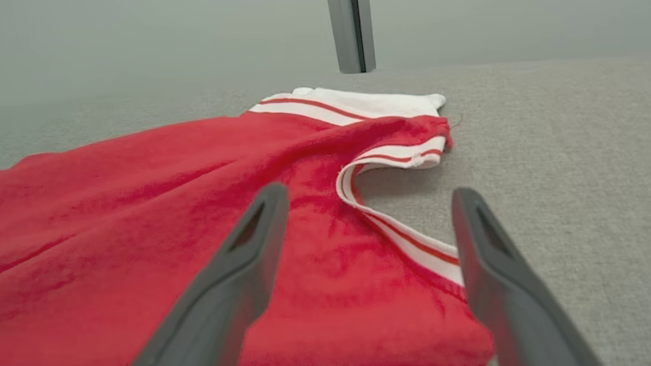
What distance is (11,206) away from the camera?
260 millimetres

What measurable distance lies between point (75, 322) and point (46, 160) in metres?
0.13

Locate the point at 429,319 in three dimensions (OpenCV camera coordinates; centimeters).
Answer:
(4.0, 5.2, 15.6)

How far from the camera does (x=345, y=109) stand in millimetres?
281

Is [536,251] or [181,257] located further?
[181,257]

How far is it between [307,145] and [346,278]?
86 mm

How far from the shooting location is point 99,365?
7.19 inches

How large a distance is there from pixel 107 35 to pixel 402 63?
0.52m

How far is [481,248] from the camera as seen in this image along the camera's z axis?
85 mm

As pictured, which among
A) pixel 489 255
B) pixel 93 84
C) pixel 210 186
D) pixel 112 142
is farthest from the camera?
pixel 93 84

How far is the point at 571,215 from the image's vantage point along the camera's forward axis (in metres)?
0.20

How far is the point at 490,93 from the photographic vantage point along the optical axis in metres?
0.33

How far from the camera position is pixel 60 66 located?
830 millimetres

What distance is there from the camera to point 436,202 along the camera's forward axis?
0.23 metres

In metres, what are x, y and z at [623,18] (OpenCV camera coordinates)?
(0.438, -0.244, 0.558)

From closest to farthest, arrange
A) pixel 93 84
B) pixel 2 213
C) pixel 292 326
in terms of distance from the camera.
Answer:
pixel 292 326 < pixel 2 213 < pixel 93 84

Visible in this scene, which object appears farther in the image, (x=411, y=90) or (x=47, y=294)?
(x=411, y=90)

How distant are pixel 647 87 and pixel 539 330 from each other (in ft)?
1.09

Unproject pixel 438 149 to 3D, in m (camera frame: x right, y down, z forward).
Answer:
(0.061, -0.018, 0.219)

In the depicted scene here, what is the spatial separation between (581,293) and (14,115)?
0.54 m

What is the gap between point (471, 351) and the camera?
14.6cm

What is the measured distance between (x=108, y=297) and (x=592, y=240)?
0.23 meters
